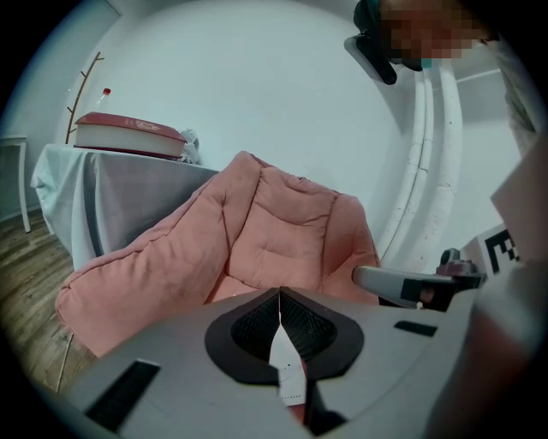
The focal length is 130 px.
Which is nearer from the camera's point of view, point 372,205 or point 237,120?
point 237,120

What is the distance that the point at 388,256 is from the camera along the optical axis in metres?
0.452

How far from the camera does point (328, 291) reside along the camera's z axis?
38.2 cm

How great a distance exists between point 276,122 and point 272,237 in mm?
611

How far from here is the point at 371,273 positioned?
103mm

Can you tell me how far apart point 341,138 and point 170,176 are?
0.853m

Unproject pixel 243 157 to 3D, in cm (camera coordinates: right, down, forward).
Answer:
(-13.8, -26.7, 50.9)

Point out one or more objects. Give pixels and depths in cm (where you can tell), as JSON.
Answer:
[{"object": "cushion", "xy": [282, 240], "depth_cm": 50.5}, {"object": "thick red book", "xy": [128, 132]}]

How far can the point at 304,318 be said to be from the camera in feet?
0.233

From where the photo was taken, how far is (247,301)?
3.34 inches

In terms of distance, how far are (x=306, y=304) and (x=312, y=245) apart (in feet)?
1.464

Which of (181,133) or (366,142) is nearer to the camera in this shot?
(181,133)

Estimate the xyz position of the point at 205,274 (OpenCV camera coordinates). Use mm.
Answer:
(-145, 114, 237)

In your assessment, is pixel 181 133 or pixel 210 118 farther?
pixel 210 118

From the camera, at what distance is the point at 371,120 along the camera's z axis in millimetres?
627

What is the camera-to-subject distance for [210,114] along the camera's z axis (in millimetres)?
558

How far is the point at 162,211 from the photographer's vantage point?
267 millimetres

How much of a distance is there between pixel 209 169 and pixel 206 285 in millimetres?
423
